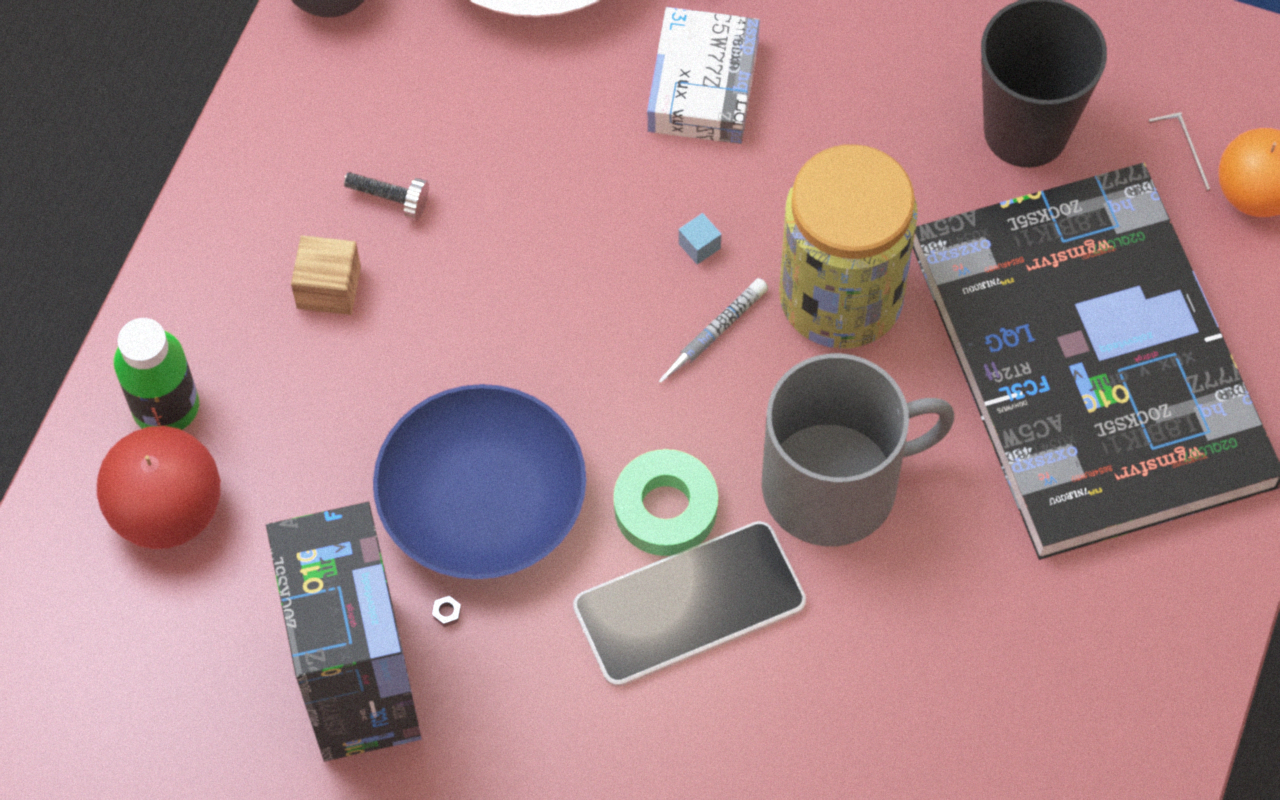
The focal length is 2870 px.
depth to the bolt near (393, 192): 1.97m
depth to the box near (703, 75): 2.00m
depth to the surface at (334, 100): 2.03m
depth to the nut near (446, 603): 1.85m
